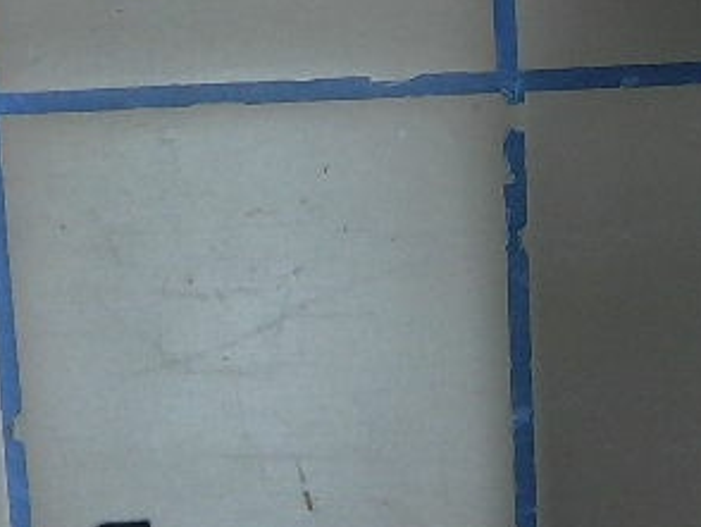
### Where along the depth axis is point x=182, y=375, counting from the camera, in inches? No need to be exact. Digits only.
21

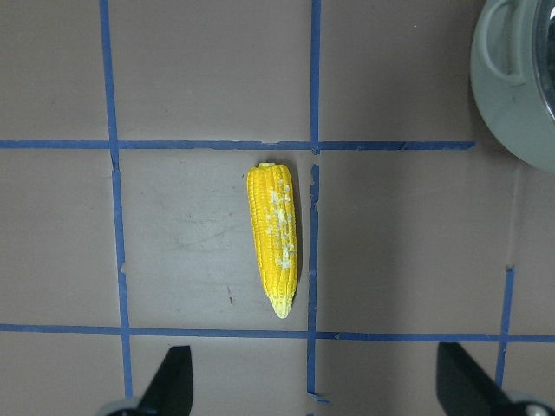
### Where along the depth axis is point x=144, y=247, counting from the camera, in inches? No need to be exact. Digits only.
20

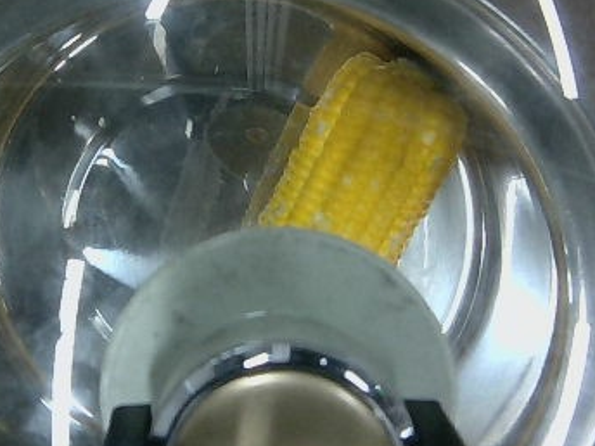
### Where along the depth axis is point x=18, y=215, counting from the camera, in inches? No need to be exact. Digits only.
11

